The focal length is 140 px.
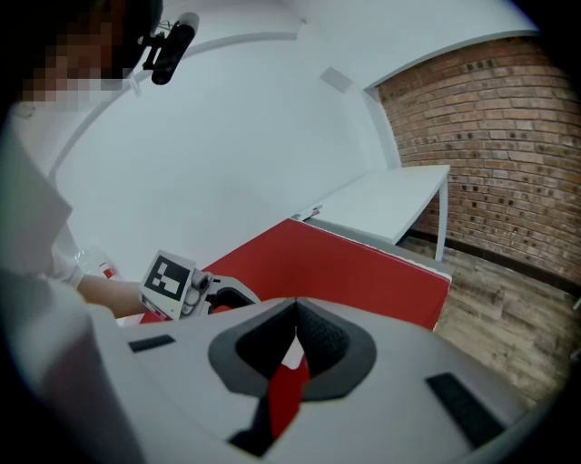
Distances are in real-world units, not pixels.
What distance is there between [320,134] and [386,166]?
607mm

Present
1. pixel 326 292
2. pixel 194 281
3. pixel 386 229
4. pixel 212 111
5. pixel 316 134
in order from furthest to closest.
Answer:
pixel 316 134, pixel 212 111, pixel 386 229, pixel 326 292, pixel 194 281

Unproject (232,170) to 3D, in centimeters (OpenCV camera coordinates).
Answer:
(-34.7, -34.3, 73.3)

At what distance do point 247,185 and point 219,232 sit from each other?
1.093 feet

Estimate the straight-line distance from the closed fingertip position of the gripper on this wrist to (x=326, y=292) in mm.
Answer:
222

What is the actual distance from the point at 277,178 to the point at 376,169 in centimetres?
88.3

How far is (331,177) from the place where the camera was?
96.3 cm

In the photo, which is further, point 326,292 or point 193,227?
point 193,227

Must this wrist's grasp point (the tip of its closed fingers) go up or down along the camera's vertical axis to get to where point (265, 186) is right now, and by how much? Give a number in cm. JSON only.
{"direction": "up", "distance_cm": 31.9}

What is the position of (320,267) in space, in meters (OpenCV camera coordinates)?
(0.078, 0.109, 0.373)

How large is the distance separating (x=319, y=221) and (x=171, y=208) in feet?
2.762

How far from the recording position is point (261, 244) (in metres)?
0.712

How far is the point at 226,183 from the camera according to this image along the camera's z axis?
0.735 m

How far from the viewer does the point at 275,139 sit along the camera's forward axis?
30.52 inches

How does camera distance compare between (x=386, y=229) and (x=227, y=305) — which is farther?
(x=386, y=229)

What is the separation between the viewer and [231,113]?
25.45 inches

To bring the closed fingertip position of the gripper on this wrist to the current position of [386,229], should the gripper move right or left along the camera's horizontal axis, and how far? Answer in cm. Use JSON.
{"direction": "right", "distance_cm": 29.0}

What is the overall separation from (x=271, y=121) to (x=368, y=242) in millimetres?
887

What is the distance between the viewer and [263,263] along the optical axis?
1.741 feet

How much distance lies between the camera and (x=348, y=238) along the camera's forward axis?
0.426 meters

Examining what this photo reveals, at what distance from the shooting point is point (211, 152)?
0.665m

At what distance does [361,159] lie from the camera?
102.9 centimetres

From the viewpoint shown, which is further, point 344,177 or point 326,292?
point 344,177

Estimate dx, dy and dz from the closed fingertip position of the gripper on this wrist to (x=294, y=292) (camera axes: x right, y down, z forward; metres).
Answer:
(0.013, 0.109, 0.226)

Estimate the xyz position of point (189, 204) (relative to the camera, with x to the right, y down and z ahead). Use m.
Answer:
(-0.598, -0.144, 0.683)

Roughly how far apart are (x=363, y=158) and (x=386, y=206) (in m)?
0.800

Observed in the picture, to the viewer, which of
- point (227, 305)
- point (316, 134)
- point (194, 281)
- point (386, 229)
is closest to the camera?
point (194, 281)
